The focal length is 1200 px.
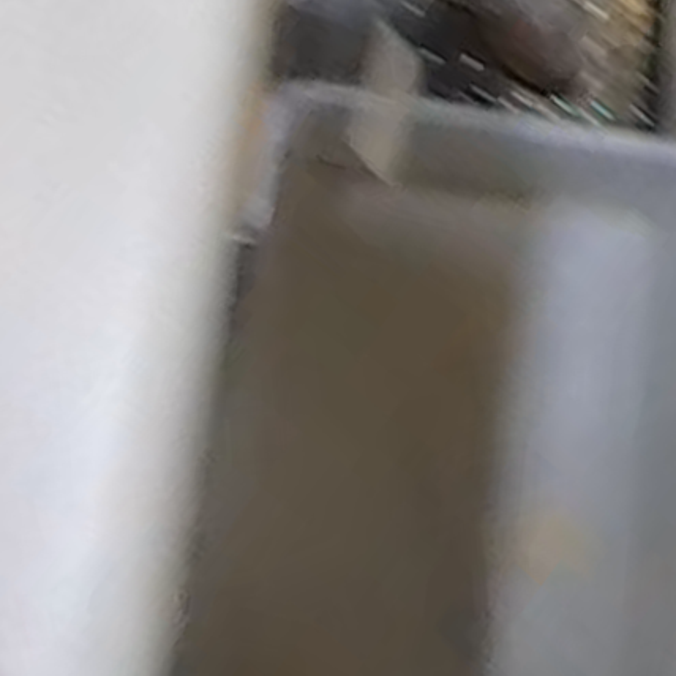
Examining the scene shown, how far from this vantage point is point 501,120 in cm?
110.0

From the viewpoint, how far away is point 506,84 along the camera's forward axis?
1.425 m

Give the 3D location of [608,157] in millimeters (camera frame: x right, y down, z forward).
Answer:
(251, -167, 1084)

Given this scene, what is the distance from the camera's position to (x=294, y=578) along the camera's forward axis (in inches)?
46.53

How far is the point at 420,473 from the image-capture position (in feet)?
3.860

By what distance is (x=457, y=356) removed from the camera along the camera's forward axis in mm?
1164

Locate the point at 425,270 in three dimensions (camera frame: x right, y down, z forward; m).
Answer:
(0.085, -0.065, 1.154)

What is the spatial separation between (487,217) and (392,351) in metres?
0.159

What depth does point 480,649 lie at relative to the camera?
46.21 inches

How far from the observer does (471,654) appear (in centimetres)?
117.1

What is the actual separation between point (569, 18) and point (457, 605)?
0.720 m

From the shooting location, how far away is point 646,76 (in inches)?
55.46

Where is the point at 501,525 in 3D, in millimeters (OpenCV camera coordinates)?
(158, 176, 1162)

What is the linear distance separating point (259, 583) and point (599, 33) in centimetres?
76.3

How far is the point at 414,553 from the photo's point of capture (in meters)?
1.175

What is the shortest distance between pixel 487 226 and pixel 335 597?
1.237 feet
